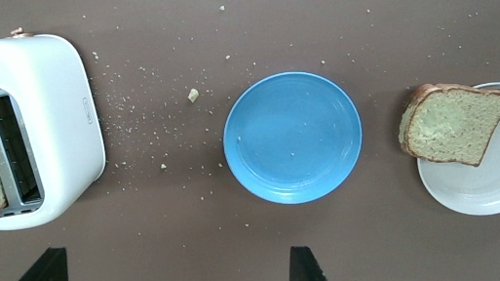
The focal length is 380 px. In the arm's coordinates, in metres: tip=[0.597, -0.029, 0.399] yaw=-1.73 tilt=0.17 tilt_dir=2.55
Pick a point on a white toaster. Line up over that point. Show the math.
White toaster: at (45, 98)
Spot straight below the gripper: (216, 88)
Gap right in the picture ≈ -0.187 m
Gap up in the picture ≈ 0.017 m, after correcting for the viewing angle (in raw pixels, the point is below the landing spot)
Picture right, in the arm's axes = (cos(yaw), sin(yaw)) = (cos(-1.73), sin(-1.73)) = (-0.159, -0.987)
Picture up, in the arm's axes = (-sin(yaw), cos(yaw)) = (0.987, -0.159)
Move = gap right * picture right + gap up * picture up = -0.187 * (-0.159, -0.987) + 0.017 * (0.987, -0.159) = (0.047, 0.182) m
Goal = tip + move = (0.597, -0.029) + (0.047, 0.182) = (0.644, 0.153) m
Length of the move = sqrt(0.047^2 + 0.182^2) = 0.188 m
Lined up already (within 0.02 m)? 0.188 >= 0.02, so no
